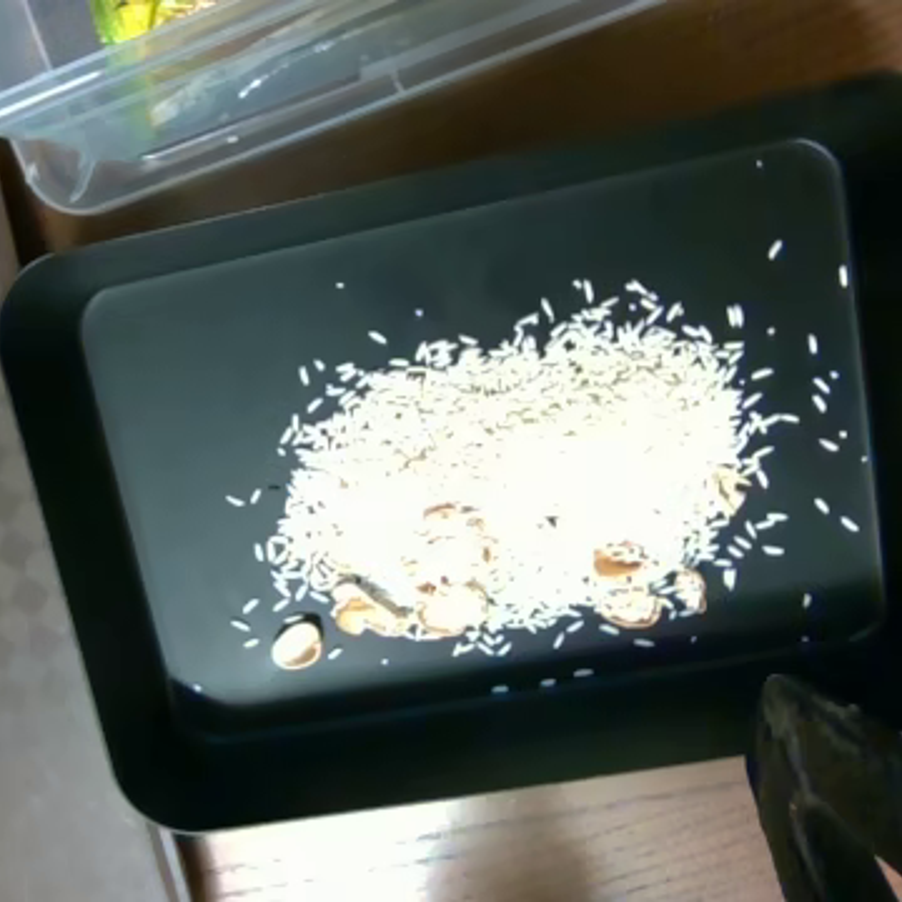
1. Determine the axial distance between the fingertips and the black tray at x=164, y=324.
Roughly 190 mm
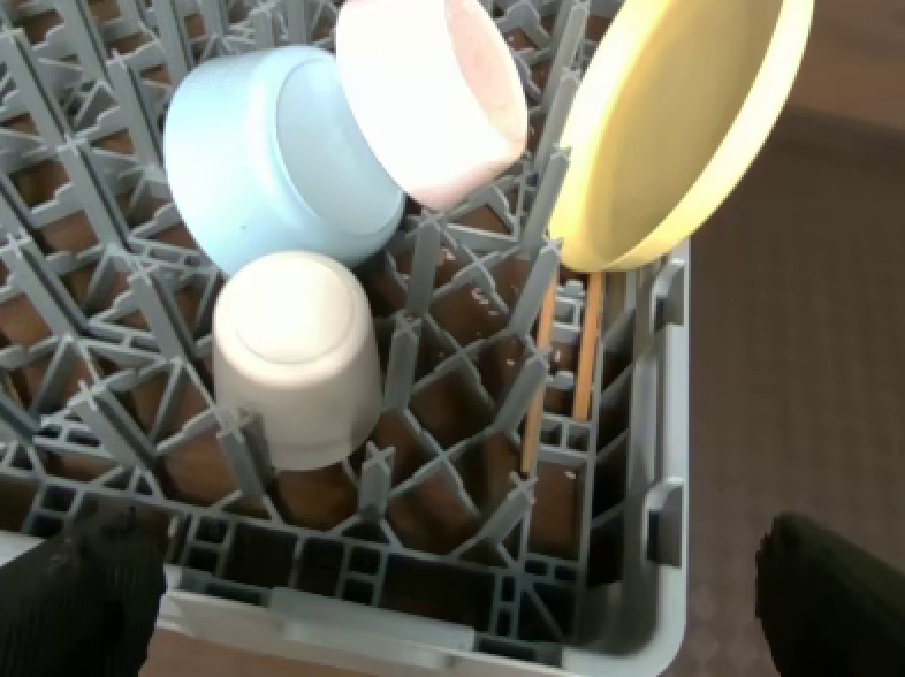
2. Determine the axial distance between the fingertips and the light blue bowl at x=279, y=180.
Roughly 218 mm
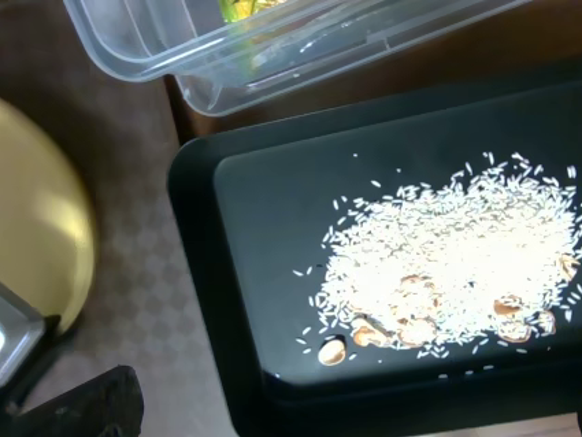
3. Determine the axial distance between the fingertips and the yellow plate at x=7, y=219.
Roughly 191 mm
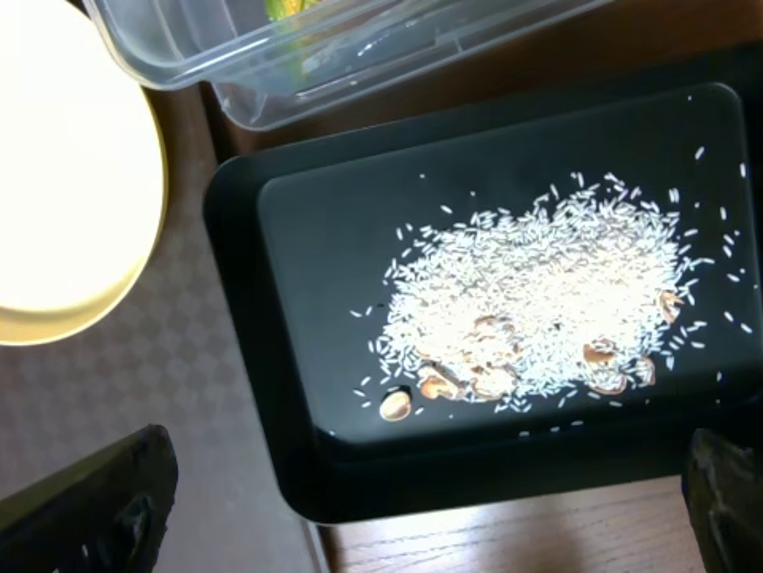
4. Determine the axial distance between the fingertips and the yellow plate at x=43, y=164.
Roughly 202 mm
